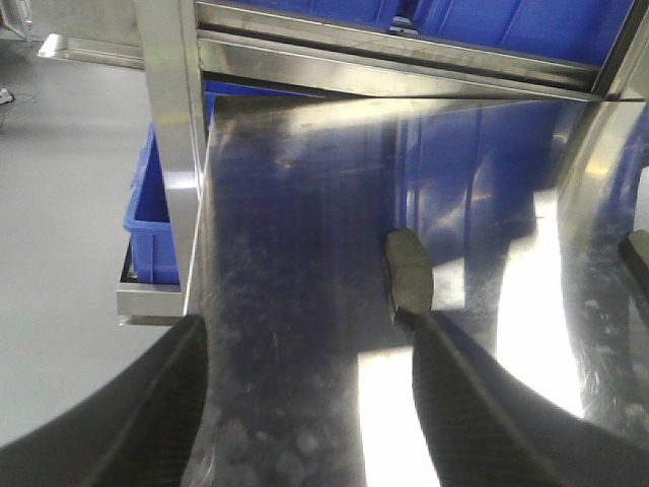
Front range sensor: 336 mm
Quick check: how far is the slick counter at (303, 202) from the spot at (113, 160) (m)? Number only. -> 1.413
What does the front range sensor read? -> The front range sensor reads 336 mm.
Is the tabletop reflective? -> Yes, it's very shiny
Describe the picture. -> Two blurry dark gripper fingers reach over a shiny metal surface with a small dark oblong object on it, with blue plastic bins and metal framing behind.
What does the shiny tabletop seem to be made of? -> Polished metal, likely stainless steel
